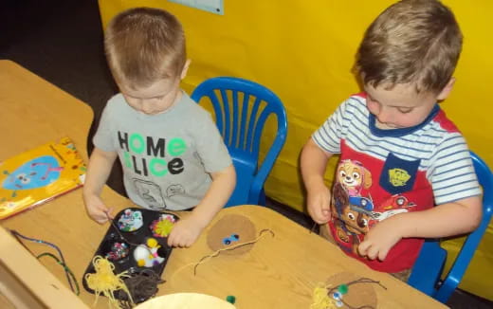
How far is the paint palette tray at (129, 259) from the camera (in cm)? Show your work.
Edge pixels: (161, 211), (122, 305)
Real size ≈ 24.4 cm
Size in pixels = √((161 - 122)² + (305 - 211)²) = 102 px
Focal length ≈ 430 px
Depth = focal length × real size / size in pixels = 430 × 24.4 / 102 = 102.9 cm
